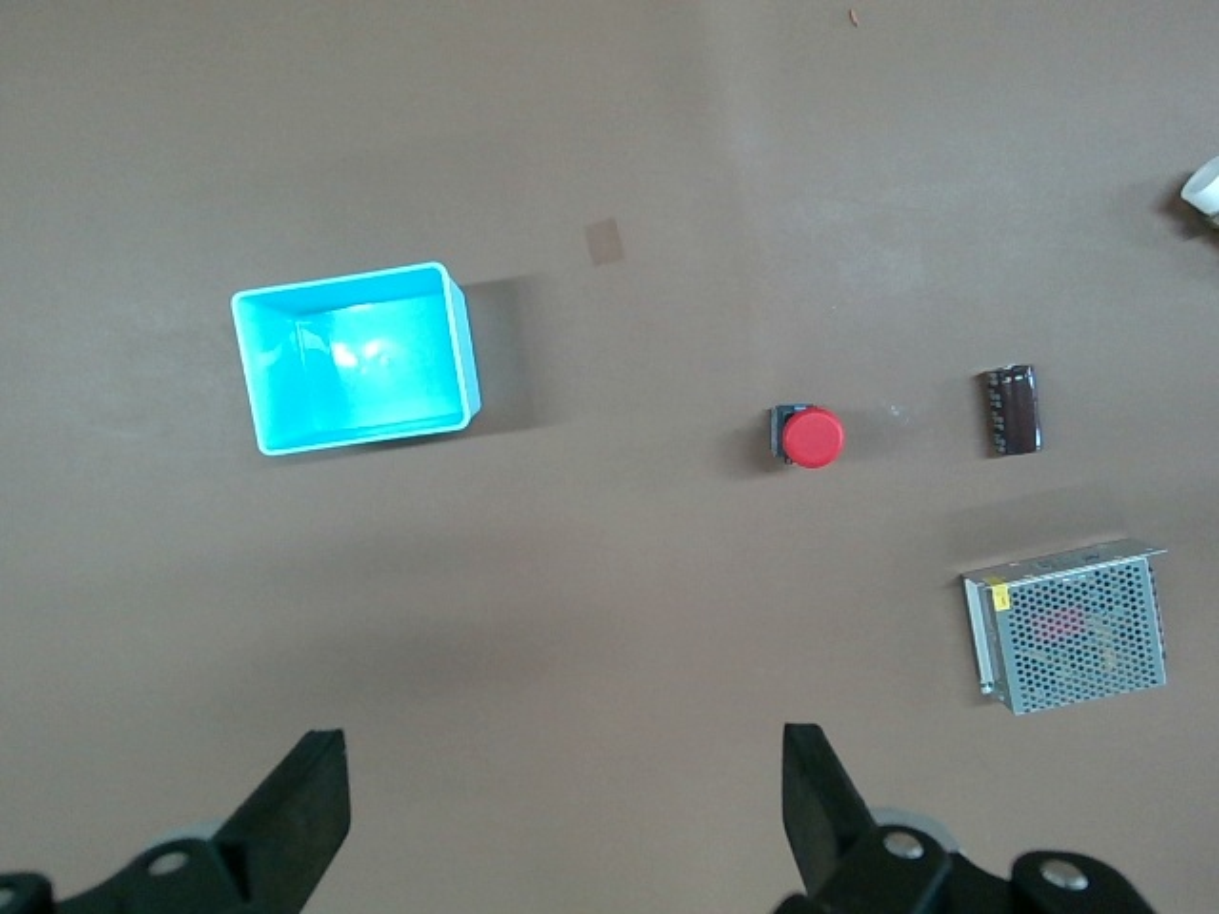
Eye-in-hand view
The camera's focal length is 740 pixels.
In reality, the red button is 3.8 centimeters wide.
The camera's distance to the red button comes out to 47.0 centimeters.
